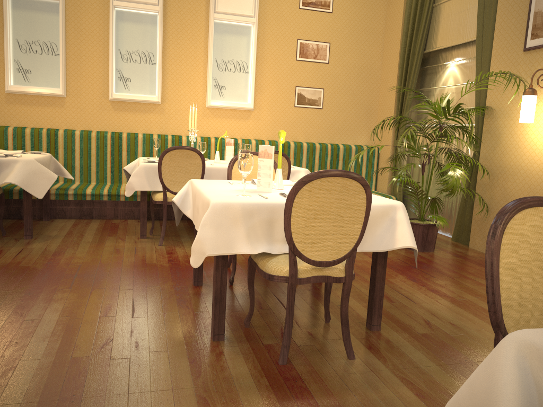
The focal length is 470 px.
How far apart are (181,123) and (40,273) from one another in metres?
3.42

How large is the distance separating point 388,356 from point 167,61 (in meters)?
5.08

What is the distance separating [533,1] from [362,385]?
13.2ft

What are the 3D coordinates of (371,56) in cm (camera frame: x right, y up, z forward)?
(150, 219, 701)

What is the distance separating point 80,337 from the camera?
2.43 meters

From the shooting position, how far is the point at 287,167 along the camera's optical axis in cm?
463

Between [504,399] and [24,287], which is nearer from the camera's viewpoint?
[504,399]

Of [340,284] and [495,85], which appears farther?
[495,85]

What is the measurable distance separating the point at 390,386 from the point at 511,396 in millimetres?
1462

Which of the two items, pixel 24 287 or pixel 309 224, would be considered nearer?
pixel 309 224

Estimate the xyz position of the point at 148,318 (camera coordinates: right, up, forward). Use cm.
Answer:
(-72, -67, 273)

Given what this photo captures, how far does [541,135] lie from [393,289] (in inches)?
82.5

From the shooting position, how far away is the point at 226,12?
248 inches

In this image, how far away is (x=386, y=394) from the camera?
2.05 m

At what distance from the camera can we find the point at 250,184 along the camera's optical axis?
315 cm

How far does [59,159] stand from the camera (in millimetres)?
5906

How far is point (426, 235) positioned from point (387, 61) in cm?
323

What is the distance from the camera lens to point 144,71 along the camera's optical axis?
626cm

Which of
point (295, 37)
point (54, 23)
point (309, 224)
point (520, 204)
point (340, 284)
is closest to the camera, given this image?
point (520, 204)

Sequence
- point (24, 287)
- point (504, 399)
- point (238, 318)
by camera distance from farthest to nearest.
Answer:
point (24, 287), point (238, 318), point (504, 399)

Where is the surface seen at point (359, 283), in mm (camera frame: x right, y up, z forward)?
(679, -618, 3615)

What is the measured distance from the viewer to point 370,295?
2731 millimetres

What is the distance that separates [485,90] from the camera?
497 centimetres
